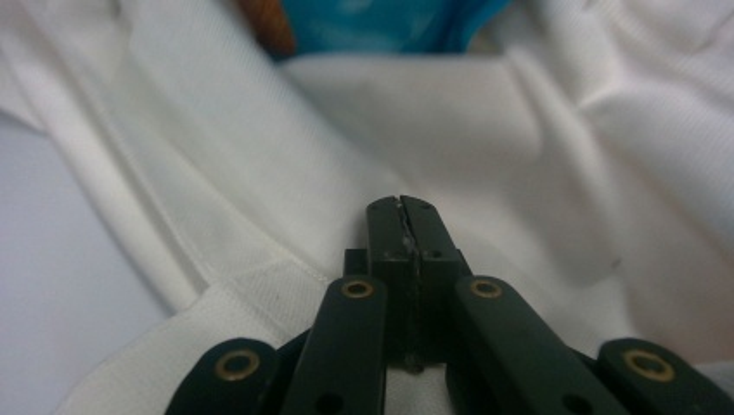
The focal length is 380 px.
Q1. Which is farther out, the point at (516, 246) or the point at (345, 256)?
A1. point at (516, 246)

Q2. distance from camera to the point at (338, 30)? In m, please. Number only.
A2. 0.125

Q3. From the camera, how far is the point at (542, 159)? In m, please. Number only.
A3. 0.121

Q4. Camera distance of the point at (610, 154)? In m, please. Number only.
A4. 0.116

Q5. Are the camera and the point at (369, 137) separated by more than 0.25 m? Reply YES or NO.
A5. NO.

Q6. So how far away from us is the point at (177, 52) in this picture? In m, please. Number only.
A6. 0.127

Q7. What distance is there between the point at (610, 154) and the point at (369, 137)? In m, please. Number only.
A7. 0.076

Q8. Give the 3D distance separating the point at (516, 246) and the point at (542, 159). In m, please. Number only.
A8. 0.029

